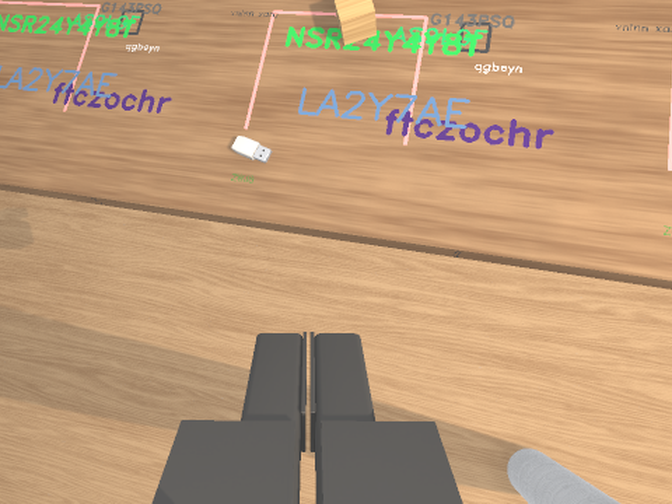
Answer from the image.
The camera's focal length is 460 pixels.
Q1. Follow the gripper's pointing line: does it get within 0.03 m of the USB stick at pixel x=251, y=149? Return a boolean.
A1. false

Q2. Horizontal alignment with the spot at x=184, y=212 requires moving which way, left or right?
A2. left

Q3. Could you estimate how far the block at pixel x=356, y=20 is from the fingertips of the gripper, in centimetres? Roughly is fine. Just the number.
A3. 34

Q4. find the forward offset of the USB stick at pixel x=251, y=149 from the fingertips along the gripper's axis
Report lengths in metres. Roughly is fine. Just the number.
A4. 0.30

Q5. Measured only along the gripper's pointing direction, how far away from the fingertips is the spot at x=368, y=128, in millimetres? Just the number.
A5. 296

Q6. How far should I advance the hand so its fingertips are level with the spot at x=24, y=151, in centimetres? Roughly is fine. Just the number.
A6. 35

